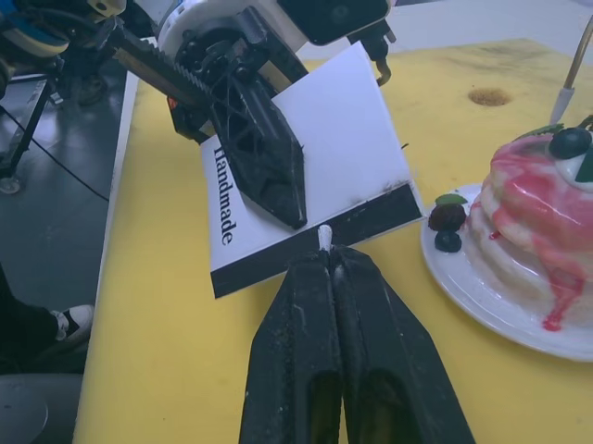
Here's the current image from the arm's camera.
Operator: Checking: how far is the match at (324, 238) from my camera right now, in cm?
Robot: 11.3 cm from the camera.
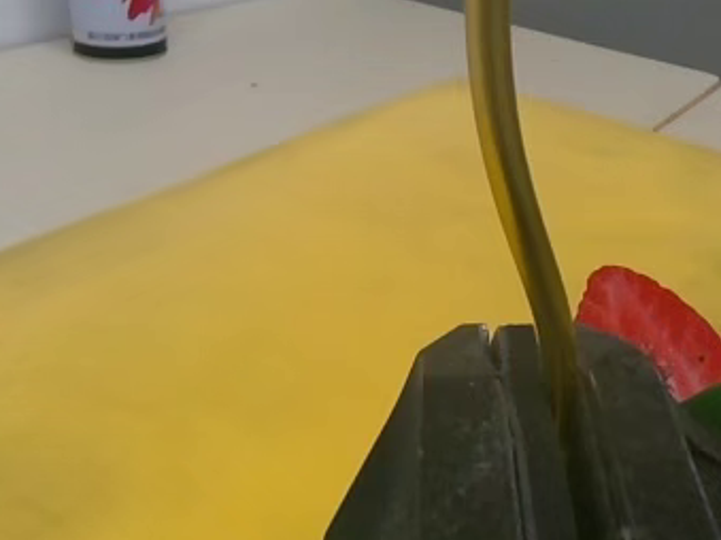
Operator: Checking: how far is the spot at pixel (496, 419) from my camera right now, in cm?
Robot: 6.6 cm from the camera.
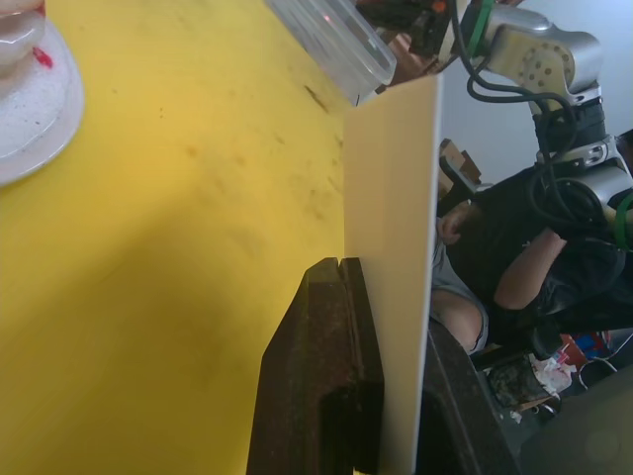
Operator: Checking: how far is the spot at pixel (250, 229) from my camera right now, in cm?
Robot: 18.4 cm from the camera.
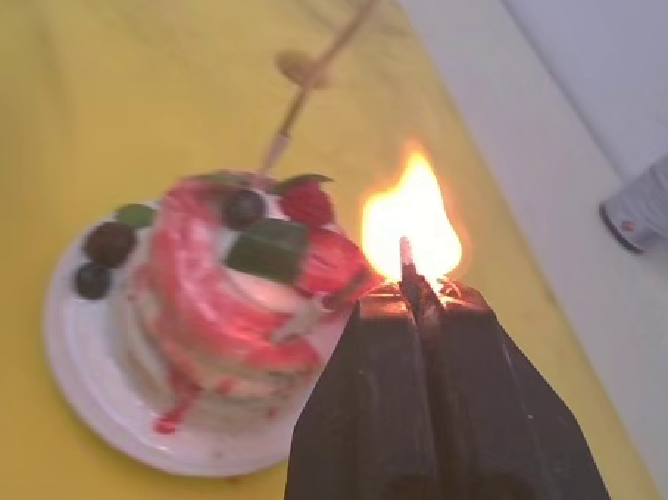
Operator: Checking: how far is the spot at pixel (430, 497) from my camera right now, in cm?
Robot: 6.1 cm from the camera.
